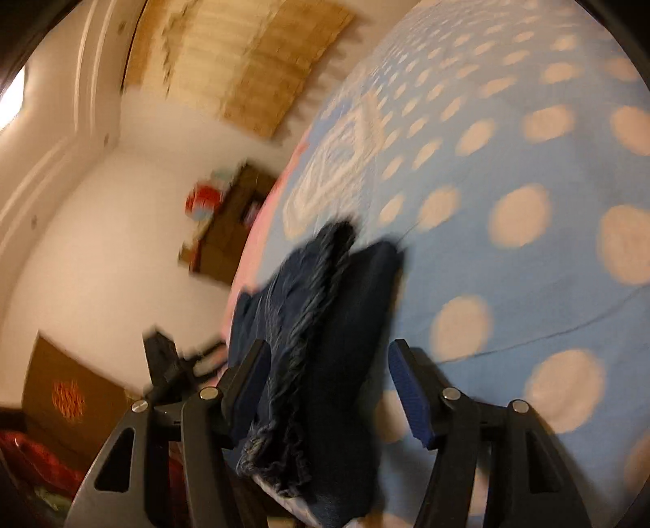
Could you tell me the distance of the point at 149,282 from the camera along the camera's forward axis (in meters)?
1.90

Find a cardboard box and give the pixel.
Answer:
[69,398]

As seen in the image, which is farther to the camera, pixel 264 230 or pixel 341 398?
pixel 264 230

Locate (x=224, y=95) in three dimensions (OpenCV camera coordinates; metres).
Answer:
(-0.945, -1.713, 1.692)

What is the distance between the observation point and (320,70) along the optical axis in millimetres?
1539

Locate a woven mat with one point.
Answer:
(244, 61)

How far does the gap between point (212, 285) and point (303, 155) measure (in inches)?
77.01

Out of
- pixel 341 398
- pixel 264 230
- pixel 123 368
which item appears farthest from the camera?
pixel 123 368

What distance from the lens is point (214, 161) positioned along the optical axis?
2405 millimetres

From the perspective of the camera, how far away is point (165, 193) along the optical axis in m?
2.28

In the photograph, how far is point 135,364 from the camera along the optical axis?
157.2 cm

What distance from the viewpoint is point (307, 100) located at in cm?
179.6

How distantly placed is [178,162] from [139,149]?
70.0cm

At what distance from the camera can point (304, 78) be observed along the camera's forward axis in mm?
1560

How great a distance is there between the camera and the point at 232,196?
2.08m

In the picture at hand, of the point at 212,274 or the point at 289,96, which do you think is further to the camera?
the point at 212,274

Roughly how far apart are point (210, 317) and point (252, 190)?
1275 millimetres

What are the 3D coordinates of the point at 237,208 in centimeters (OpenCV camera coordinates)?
(-79.2, -64.2, 206.8)

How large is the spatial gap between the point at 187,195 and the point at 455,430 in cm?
304.7

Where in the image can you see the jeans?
[325, 345]
